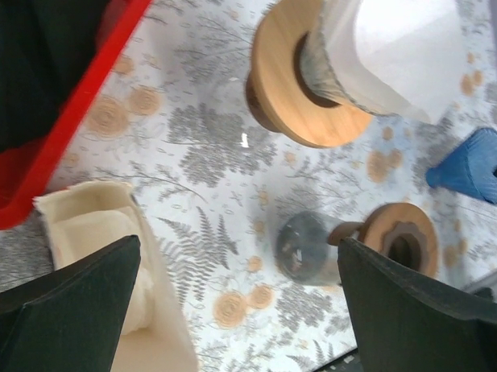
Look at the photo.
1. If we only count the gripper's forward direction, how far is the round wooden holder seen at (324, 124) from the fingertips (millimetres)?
131
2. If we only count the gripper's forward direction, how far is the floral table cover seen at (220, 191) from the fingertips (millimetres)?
168
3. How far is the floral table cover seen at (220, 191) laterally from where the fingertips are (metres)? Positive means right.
-0.024
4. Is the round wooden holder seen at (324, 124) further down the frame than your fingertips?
no
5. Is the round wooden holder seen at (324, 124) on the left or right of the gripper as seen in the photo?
right
